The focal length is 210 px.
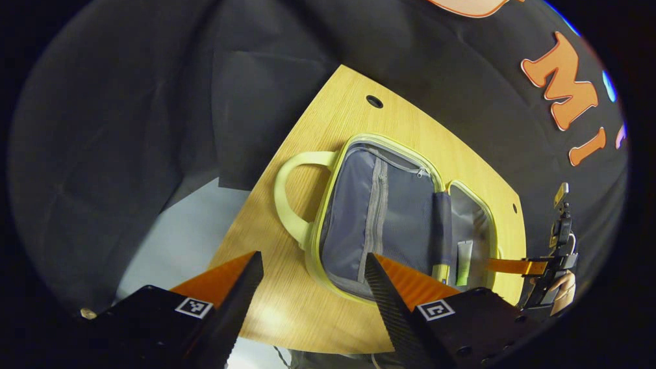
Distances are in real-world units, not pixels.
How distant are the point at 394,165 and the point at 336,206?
15.9 cm

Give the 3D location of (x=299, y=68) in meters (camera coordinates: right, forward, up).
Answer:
(-0.089, 0.571, 0.425)

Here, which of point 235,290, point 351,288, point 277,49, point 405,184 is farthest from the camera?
point 277,49

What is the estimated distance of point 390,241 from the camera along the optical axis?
30.1 centimetres

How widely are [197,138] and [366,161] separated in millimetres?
692

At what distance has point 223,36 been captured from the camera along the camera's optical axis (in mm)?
396

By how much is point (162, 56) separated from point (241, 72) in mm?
293

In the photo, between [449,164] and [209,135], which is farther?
[209,135]

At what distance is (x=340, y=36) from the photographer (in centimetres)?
46.6

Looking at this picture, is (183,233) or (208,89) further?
(183,233)

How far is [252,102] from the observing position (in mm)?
654

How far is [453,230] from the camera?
38.0 cm

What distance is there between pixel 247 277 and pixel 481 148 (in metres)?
0.838

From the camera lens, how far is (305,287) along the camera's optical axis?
0.236 meters

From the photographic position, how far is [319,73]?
597mm

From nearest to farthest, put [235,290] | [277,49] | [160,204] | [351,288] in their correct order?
[235,290] → [351,288] → [277,49] → [160,204]

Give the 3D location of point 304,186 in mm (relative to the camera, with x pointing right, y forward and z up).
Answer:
(-35, 309, -3)

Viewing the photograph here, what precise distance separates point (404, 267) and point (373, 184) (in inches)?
8.92

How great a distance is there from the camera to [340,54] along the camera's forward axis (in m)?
0.537

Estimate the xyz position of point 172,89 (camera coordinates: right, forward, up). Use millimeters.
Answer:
(-429, 397, 290)

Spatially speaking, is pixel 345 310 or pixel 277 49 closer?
pixel 345 310

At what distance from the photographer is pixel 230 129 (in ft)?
2.410

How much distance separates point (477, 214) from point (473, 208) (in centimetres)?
2.0
